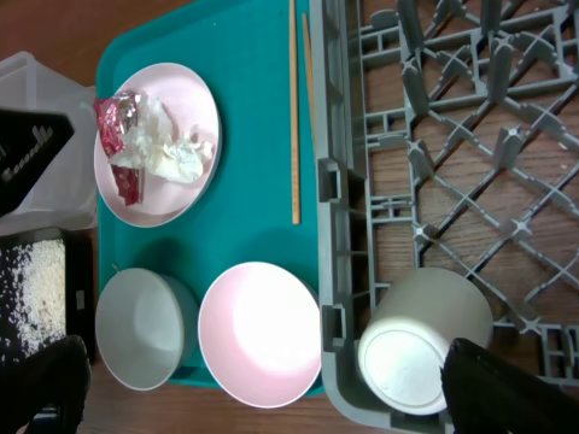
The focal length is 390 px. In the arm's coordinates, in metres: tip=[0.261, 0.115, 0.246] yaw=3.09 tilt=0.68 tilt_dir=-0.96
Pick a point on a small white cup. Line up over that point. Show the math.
Small white cup: at (411, 344)
Going straight down, the gripper lands at: (389, 293)
Gap right in the picture ≈ 0.018 m
Gap up in the picture ≈ -0.023 m
Picture right, in the arm's axes = (cos(yaw), sin(yaw)) = (cos(3.09), sin(3.09)) = (-0.999, 0.052)
Picture up, in the arm's axes = (-sin(yaw), cos(yaw)) = (-0.052, -0.999)
Move = gap right × picture right + gap up × picture up = 0.018 × (-0.999, 0.052) + (-0.023) × (-0.052, -0.999) = (-0.017, 0.024) m
New position = tip + move = (0.261, 0.115) + (-0.017, 0.024) = (0.244, 0.139) m
Length of the move = √((-0.017)² + 0.024²) = 0.029 m
Lined up before moving (within 0.02 m)? 0.029 ≥ 0.02, so no
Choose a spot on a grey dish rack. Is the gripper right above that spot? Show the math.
Grey dish rack: at (509, 144)
Going straight down, the gripper lands at: (389, 293)
Gap right in the picture ≈ 0.071 m
Gap up in the picture ≈ 0.088 m
Picture right, in the arm's axes = (cos(yaw), sin(yaw)) = (cos(3.09), sin(3.09)) = (-0.999, 0.052)
Picture up, in the arm's axes = (-sin(yaw), cos(yaw)) = (-0.052, -0.999)
Move = gap right × picture right + gap up × picture up = 0.071 × (-0.999, 0.052) + 0.088 × (-0.052, -0.999) = (-0.076, -0.084) m
New position = tip + move = (0.261, 0.115) + (-0.076, -0.084) = (0.185, 0.031) m
Length of the move = √((-0.076)² + (-0.084)²) = 0.113 m
Lined up (within 0.02 m)? 0.113 ≥ 0.02, so no
